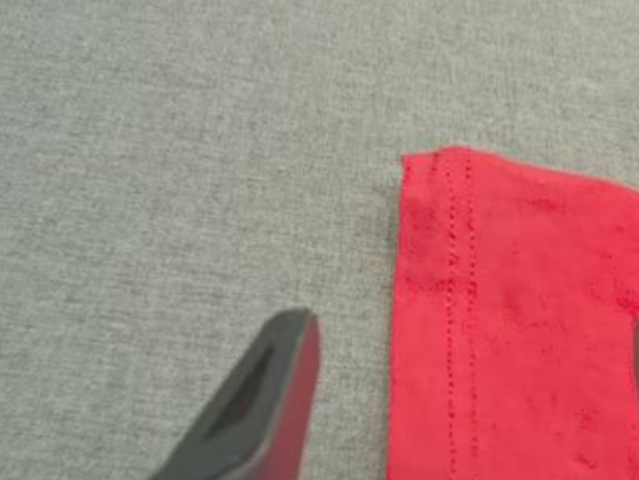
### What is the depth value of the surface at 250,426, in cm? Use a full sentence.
Looking through the camera, the surface at 250,426 is about 8.5 centimeters away.

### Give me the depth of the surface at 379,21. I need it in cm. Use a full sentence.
The surface at 379,21 is at a depth of 25.0 centimeters.

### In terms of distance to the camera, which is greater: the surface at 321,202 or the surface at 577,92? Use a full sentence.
Of the pair the surface at 321,202 and the surface at 577,92, the one farther out is the surface at 577,92.

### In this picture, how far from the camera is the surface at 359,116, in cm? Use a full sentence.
The z-distance from the camera to the surface at 359,116 is 22.1 centimeters.

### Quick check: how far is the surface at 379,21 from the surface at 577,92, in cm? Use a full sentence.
In the real scene, the surface at 379,21 and the surface at 577,92 are separated by 6.6 centimeters, point to point.

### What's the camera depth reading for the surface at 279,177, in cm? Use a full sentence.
The scene depth at the surface at 279,177 is 20.3 centimeters.

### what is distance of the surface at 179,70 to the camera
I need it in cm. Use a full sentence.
The camera is separated from the surface at 179,70 by 22.8 centimeters.

